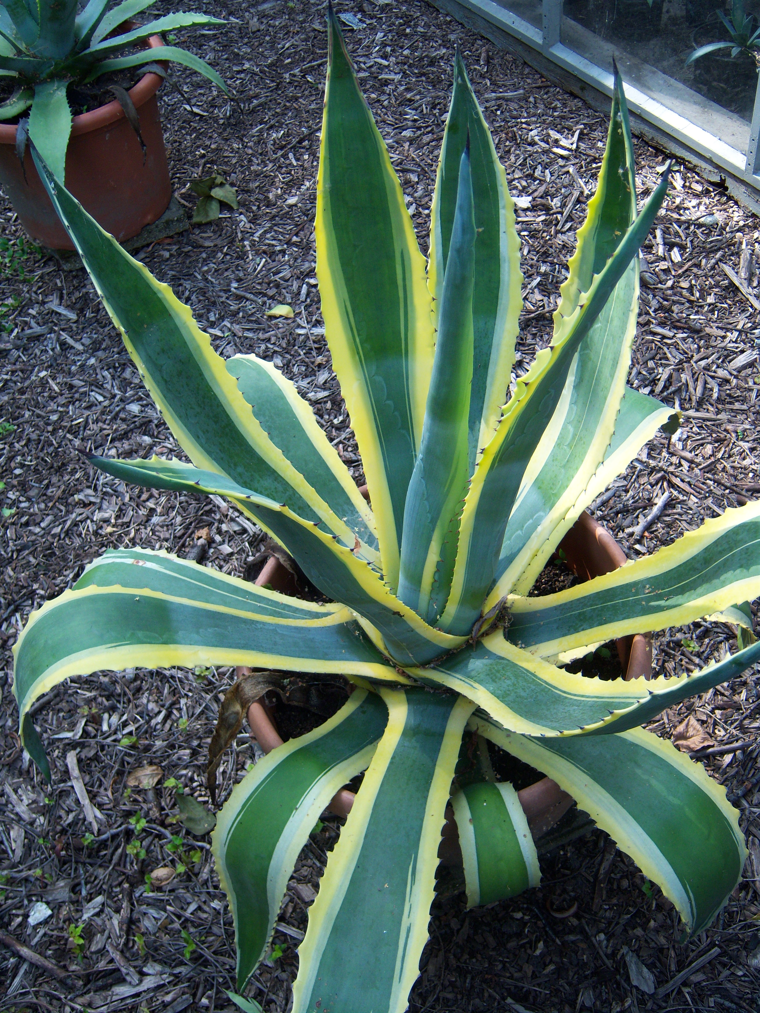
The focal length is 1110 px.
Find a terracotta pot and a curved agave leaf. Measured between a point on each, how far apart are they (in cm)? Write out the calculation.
Terracotta pot: pixel (541, 793), depth: about 99.6 cm
Curved agave leaf: pixel (376, 305), depth: about 99.8 cm
Gap in the image plane: about 46.1 cm
Depth gap = 99.8 - 99.6 = 0.2 cm
Total distance = sqrt(gap in the image plane^2 + depth gap^2) = sqrt(46.1^2 + 0.2^2) = 46.1 cm
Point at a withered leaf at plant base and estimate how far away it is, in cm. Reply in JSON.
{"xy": [235, 717], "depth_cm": 102.2}
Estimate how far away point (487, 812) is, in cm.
95.0
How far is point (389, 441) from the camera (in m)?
1.032
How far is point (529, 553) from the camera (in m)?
1.036
